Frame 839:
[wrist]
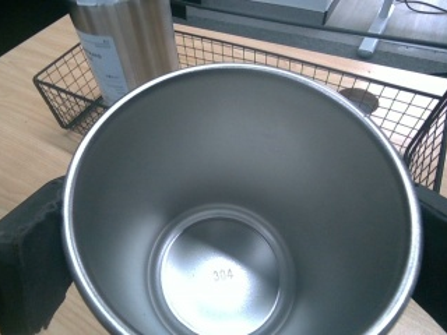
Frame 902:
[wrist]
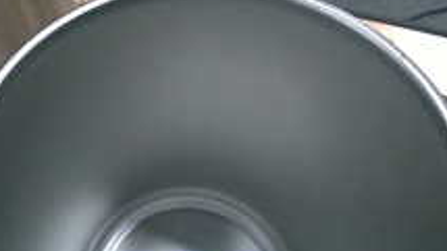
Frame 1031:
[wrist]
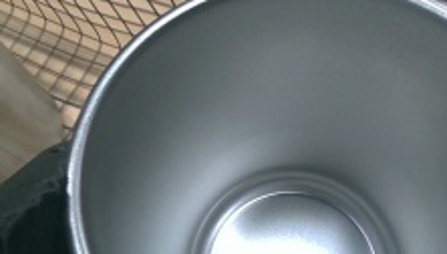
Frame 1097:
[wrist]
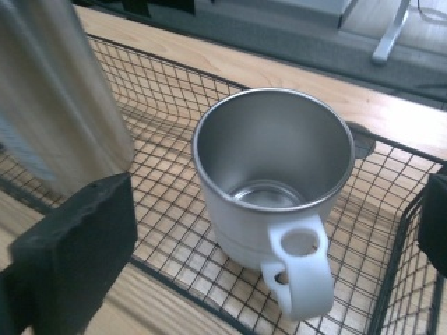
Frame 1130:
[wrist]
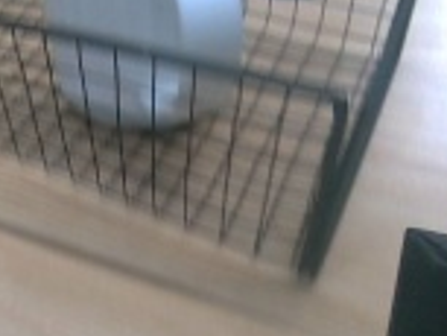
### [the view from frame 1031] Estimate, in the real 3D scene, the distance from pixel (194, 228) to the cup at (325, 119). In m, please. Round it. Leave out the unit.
0.04

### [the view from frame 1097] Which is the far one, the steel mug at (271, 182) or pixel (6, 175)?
pixel (6, 175)

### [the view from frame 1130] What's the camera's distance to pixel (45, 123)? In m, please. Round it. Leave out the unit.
0.28

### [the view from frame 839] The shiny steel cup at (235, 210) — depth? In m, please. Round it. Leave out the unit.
0.12

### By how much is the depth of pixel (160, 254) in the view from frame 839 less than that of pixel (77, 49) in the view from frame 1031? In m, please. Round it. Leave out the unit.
0.15

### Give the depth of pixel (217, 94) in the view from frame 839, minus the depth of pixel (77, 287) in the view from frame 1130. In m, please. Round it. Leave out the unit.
-0.13

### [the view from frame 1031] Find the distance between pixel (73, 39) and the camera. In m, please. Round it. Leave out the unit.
0.26

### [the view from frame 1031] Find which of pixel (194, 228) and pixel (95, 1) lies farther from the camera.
pixel (95, 1)

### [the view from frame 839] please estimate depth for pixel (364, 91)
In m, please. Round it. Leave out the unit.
0.39

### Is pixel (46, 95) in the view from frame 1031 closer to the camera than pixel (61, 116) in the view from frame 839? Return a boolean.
true

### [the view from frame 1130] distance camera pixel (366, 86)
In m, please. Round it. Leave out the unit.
0.31

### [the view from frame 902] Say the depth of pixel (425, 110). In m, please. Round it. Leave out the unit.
0.08

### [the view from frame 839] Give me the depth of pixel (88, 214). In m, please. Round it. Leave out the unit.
0.07

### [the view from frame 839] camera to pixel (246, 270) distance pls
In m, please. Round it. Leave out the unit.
0.11

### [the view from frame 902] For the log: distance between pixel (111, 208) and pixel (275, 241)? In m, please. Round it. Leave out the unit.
0.04

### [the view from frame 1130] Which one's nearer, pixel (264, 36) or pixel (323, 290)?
pixel (323, 290)

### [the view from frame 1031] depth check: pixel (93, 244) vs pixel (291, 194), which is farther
pixel (291, 194)

